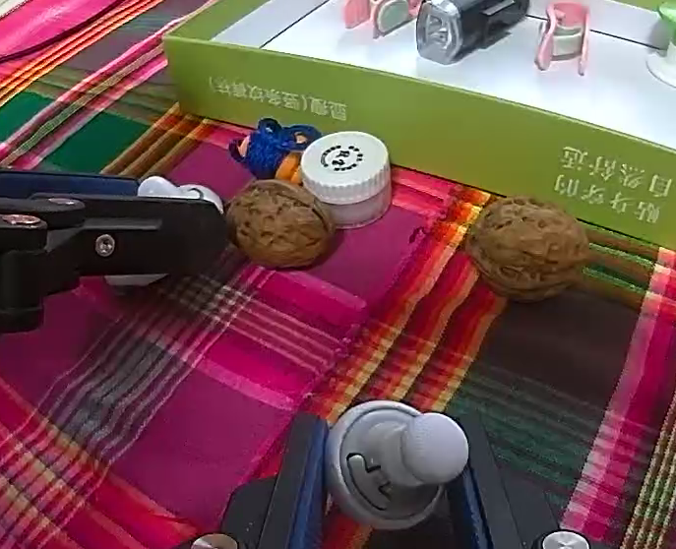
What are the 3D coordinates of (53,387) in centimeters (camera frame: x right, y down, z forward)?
(-8.0, 3.1, 15.5)

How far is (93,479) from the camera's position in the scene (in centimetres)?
13.5

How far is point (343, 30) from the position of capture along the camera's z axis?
0.906ft

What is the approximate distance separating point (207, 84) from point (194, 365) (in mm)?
113

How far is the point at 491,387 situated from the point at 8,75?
31.4 centimetres

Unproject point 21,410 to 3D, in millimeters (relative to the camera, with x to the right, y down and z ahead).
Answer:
(-89, 38, 151)

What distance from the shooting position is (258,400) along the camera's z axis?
0.147m

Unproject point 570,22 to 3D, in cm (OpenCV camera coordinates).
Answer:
(10.2, -11.4, 24.1)

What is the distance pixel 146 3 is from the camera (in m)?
0.342

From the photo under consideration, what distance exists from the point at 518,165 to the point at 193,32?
0.455 feet

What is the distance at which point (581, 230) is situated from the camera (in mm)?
145

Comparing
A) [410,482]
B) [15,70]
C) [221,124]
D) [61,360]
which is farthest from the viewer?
[15,70]

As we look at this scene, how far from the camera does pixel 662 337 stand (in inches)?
5.74

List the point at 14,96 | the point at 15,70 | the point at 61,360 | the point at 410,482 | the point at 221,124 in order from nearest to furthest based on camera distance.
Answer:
the point at 410,482 < the point at 61,360 < the point at 221,124 < the point at 14,96 < the point at 15,70

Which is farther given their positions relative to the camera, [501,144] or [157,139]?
[157,139]

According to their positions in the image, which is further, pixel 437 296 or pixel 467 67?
pixel 467 67

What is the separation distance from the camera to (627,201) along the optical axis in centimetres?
16.2

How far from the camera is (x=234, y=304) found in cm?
16.9

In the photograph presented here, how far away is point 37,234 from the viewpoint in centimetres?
9.1

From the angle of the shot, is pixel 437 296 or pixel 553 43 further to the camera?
pixel 553 43

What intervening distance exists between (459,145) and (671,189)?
6.5cm

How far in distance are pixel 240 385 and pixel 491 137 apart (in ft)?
0.327

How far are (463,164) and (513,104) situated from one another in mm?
30
